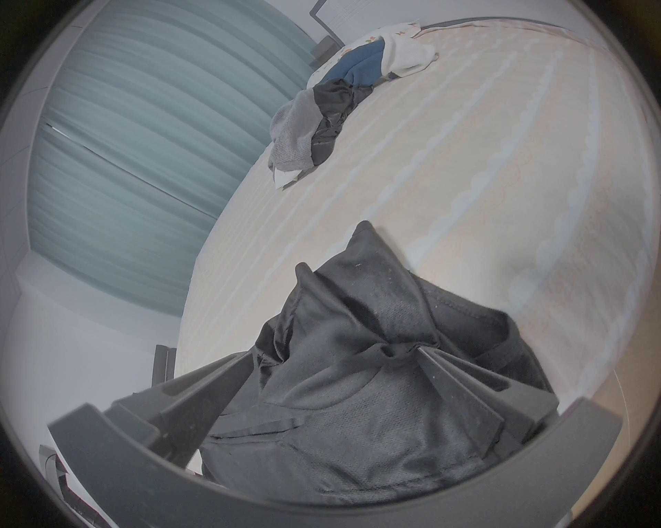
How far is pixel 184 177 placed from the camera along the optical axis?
1.089 metres

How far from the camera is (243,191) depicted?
0.860 m

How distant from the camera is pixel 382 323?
130mm

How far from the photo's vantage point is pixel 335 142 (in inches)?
12.96

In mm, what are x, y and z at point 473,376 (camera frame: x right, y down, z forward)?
(61, 48, 55)

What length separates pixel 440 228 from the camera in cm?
13.3

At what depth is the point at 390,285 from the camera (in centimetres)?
13.1

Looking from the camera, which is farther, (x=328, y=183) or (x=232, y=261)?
(x=232, y=261)

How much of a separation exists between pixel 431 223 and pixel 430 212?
11mm

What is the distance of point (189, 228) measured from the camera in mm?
1375

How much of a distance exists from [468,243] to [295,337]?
0.186 m

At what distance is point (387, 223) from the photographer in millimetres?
172

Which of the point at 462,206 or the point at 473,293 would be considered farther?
the point at 462,206

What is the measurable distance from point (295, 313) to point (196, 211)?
1.684 meters

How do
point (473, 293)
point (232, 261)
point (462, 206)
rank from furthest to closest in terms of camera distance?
point (232, 261) > point (462, 206) > point (473, 293)

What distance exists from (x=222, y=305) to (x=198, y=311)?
354 mm

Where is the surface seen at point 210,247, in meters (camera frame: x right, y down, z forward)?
(-0.752, -0.107, 0.990)

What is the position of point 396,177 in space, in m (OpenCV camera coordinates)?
(0.075, -0.099, 0.185)

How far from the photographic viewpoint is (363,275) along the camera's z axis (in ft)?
0.486

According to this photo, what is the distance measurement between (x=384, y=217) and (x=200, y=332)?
67.5cm

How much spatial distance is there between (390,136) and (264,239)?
30.1 centimetres

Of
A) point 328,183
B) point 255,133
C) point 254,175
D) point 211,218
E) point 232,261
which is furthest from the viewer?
point 211,218

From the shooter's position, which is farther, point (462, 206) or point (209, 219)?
point (209, 219)
